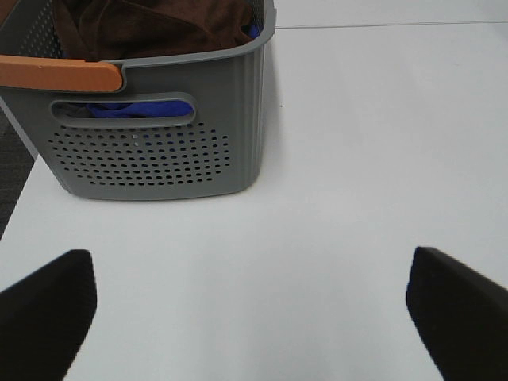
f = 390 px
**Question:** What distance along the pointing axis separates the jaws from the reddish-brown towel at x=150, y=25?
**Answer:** about 38.4 cm

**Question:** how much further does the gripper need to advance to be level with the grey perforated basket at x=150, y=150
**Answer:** about 26.4 cm

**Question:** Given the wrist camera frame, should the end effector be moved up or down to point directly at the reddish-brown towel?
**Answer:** up

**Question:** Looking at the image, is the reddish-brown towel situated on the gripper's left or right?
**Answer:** left

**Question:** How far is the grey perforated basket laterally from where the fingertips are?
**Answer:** left by 9.5 cm

